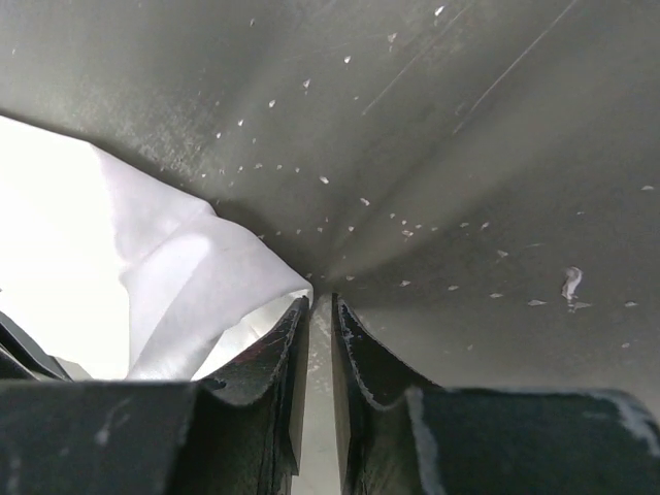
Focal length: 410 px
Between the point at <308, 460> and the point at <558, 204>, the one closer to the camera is the point at <558, 204>.
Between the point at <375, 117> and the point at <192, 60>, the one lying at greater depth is the point at <192, 60>.
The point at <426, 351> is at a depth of 6 inches.
